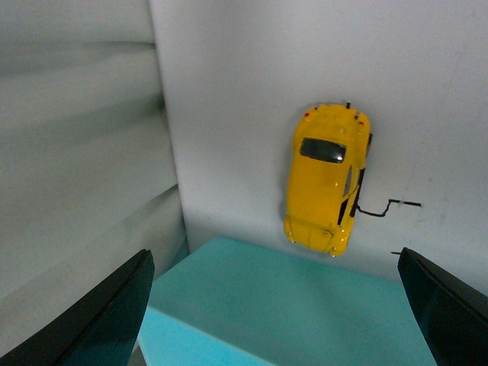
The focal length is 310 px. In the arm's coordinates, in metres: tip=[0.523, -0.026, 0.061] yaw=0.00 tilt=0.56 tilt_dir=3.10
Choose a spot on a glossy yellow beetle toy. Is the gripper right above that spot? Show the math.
Glossy yellow beetle toy: pixel (332, 136)
Spot straight below the gripper: (348, 158)
Gap right in the picture ≈ -0.011 m
Gap up in the picture ≈ 0.010 m
Picture right, in the arm's axes = (cos(yaw), sin(yaw)) = (cos(0.00), sin(0.00)) = (1.000, 0.000)
Picture up, in the arm's axes = (-sin(yaw), cos(yaw)) = (0.000, 1.000)
Move = gap right · picture right + gap up · picture up = -0.011 · (1.000, 0.000) + 0.010 · (0.000, 1.000) = (-0.011, 0.010) m
Target = tip + move = (0.523, -0.026) + (-0.011, 0.010) = (0.512, -0.016) m
Length of the move = √((-0.011)² + 0.010²) = 0.015 m
Lined up (within 0.02 m)? 0.015 < 0.02, so yes
